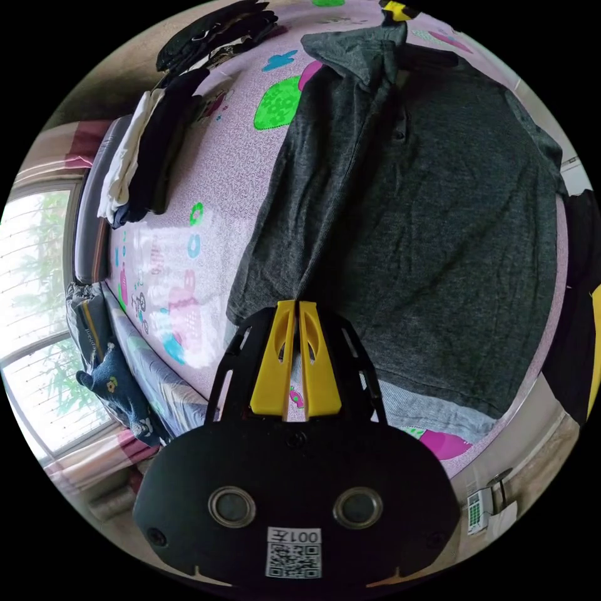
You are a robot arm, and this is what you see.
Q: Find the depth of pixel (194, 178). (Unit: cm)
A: The depth is 22.2 cm.
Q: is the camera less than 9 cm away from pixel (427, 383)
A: No.
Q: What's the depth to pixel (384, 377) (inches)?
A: About 6.8 in.
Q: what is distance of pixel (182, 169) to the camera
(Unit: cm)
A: I'd estimate 23.1 cm.
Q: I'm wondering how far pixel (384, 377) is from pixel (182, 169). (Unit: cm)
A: Roughly 47.8 cm.
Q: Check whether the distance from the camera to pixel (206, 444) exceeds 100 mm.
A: No.
